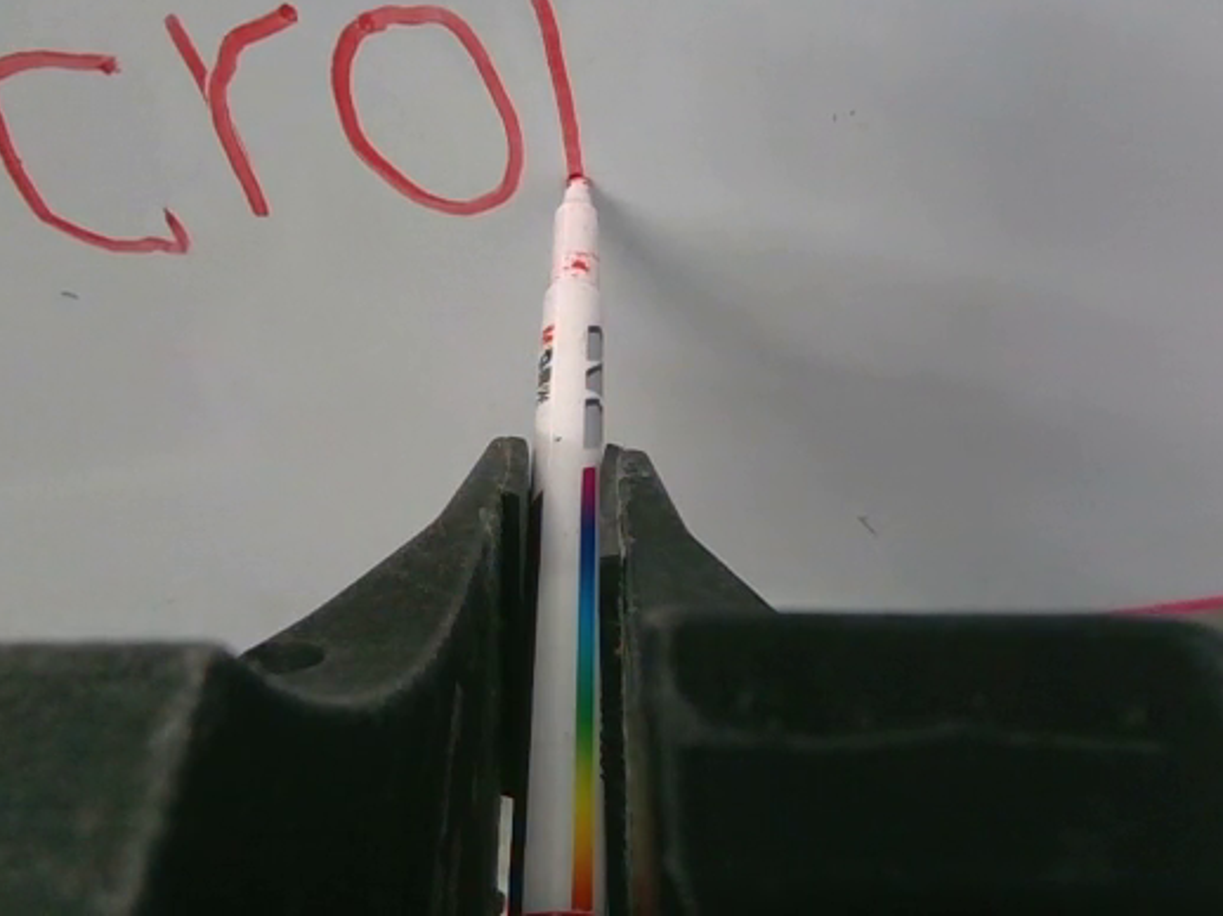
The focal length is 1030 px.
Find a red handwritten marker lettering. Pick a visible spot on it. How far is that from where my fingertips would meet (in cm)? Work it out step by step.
Where the fingertips would meet: at (579, 473), depth ~ 14.9 cm
Red handwritten marker lettering: at (388, 17), depth ~ 16.6 cm
Forward = object depth - fingertip depth = 16.6 - 14.9 = 1.7 cm
Right of the fingertips ~ -3.2 cm
Down from the fingertips ~ -7.2 cm
Straight-line distance = sqrt(forward**2 + right**2 + down**2) = sqrt(1.7**2 + (-3.2)**2 + (-7.2)**2) = 8.1 cm
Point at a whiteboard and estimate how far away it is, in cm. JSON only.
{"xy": [1082, 79], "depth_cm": 18.9}
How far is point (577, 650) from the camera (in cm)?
11.3
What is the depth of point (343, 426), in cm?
22.8
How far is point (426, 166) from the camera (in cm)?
18.6
